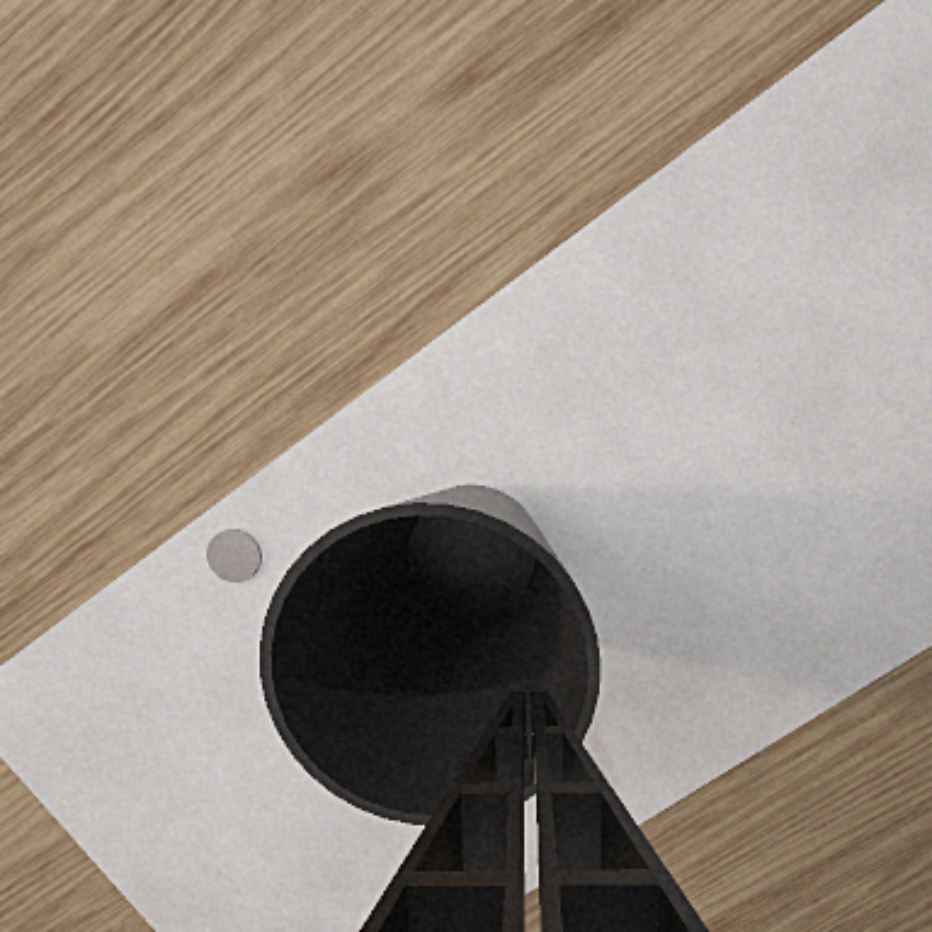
how much to move the arm left or right and up or down so it lines up with the coin
Answer in cm. Reply in plain English.
Answer:
Jog 12.4 centimeters left and 0.0 centimeters up.
how much to move the arm left or right and up or down so it lines up with pixel [865, 124]
Answer in cm. Reply in plain English.
Answer:
Jog 12.7 centimeters right and 16.8 centimeters up.
how much to move the arm left or right and up or down so it lines up with pixel [622, 362]
Answer in cm. Reply in plain English.
Answer:
Jog 3.8 centimeters right and 8.0 centimeters up.
how much to move the arm left or right and up or down so it lines up with pixel [882, 899]
Answer in cm. Reply in plain English.
Answer:
Jog 16.2 centimeters right and 16.0 centimeters down.
Left or right of the gripper: the cup? Reply in plain English.
Answer:
I'm going with left.
distance camera the cup
Answer in cm. Reply in plain English.
Answer:
Its depth is about 20.6 centimeters.
